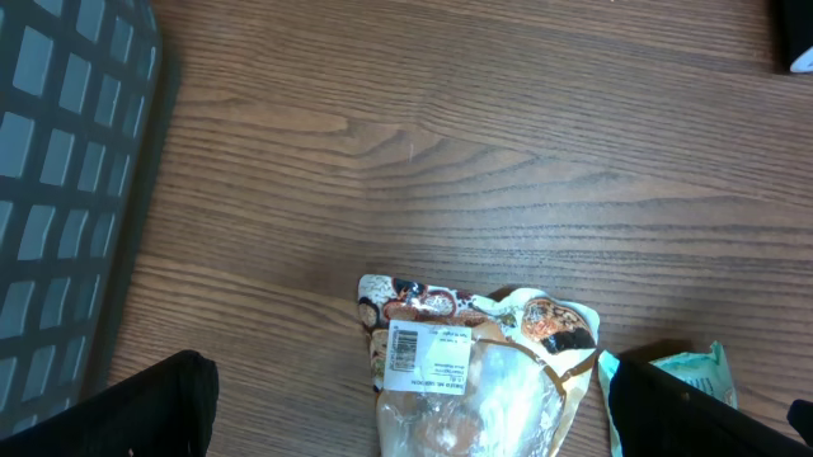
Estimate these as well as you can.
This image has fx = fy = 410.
After mirroring the image top-to-bottom, is the mint-green packet @ <701, 370> on the right or left side?
right
Should someone who says the mint-green packet @ <701, 370> appears left of the gripper in the wrist camera view be corrected?
yes
